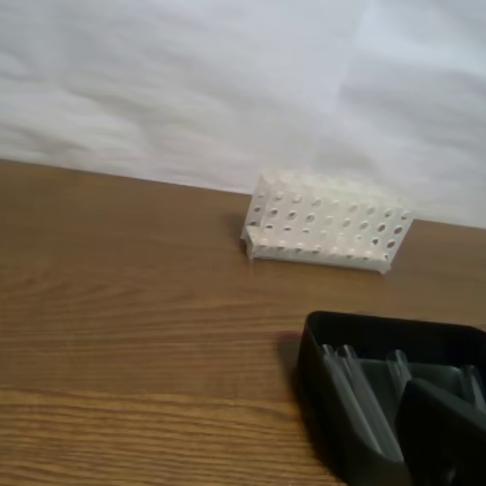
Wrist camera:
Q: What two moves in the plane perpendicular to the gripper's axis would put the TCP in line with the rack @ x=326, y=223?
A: To line the gripper up with the rack @ x=326, y=223 in its own frame, it should move 0.148 m right and 0.119 m down.
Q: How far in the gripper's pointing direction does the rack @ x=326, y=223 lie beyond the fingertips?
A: Projected onto the approach axis, the distance from the fingertips to the rack @ x=326, y=223 comes to 0.376 m.
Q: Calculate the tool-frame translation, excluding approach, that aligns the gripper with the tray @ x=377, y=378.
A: The sideways and vertical offset from the gripper's axis to the tray @ x=377, y=378 is 0.156 m right and 0.185 m down.
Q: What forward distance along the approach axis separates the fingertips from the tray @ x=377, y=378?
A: In the pointing direction, the distance still to close between the jaws and the tray @ x=377, y=378 is 0.208 m.
